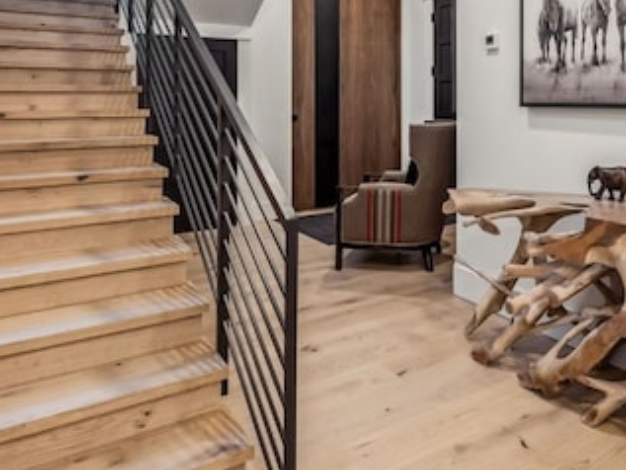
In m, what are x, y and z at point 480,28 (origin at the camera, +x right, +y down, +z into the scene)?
(0.93, -1.14, 3.02)

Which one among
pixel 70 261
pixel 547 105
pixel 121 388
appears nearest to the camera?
pixel 121 388

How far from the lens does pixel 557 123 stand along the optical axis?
104 inches

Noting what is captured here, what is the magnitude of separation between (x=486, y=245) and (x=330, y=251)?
159 cm

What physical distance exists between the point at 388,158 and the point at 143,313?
15.3ft

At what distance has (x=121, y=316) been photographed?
2.01m

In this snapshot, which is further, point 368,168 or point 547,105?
point 368,168

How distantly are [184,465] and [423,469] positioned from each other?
2.35 feet

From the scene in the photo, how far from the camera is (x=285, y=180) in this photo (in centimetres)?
602

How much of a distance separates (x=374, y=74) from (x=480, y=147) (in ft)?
10.8

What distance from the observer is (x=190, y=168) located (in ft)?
7.94

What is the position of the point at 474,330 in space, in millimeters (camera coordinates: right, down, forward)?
(804, 462, 2862)

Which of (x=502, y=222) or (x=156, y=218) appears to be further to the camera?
(x=502, y=222)

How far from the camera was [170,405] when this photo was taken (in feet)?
6.16

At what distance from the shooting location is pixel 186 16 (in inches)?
86.1

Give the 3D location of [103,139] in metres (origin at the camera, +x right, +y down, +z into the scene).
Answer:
(-0.90, -0.43, 2.66)

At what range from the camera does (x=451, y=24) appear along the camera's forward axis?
546 centimetres

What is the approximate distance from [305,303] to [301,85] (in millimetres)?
3068

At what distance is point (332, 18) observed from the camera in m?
5.85

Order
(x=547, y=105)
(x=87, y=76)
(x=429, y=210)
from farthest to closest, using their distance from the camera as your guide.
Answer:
(x=429, y=210), (x=87, y=76), (x=547, y=105)

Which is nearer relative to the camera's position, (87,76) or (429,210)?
(87,76)

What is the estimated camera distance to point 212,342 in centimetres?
224

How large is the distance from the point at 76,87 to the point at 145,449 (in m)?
1.95
